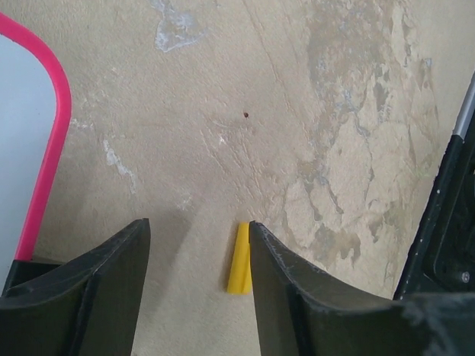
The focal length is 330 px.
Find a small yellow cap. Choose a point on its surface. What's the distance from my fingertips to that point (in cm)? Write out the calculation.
Where the fingertips would meet: pixel (197, 229), depth ≈ 14.8 cm
Small yellow cap: pixel (240, 260), depth ≈ 19.4 cm
Ahead = object depth − fingertip depth = 19.4 − 14.8 = 4.6 cm
Right of the fingertips ≈ 2.3 cm
Down from the fingertips ≈ 2.6 cm
Total distance = √(ahead² + right² + down²) = √(4.6² + 2.3² + 2.6²) = 5.8 cm
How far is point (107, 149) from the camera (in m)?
0.164
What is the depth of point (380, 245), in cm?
25.2
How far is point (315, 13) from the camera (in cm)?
22.9
